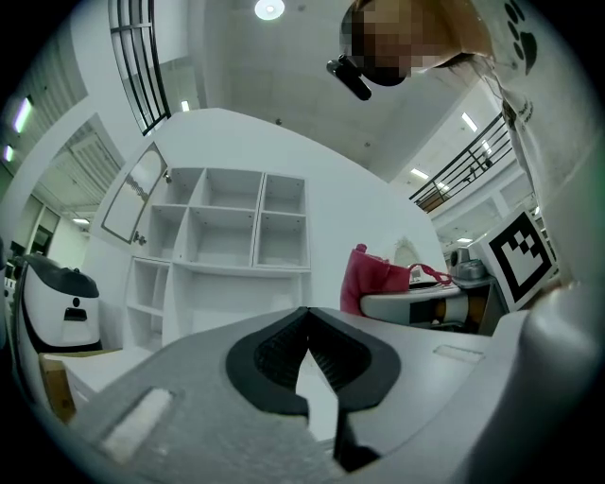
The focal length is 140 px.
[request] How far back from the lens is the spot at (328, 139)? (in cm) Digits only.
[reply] 399.2
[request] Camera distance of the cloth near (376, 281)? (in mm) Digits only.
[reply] 133
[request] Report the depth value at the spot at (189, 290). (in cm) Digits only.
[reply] 67.8
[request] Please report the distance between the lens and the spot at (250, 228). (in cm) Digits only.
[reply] 90.3
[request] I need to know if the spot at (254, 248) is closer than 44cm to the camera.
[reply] no
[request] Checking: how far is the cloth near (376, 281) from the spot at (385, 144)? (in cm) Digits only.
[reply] 582.1
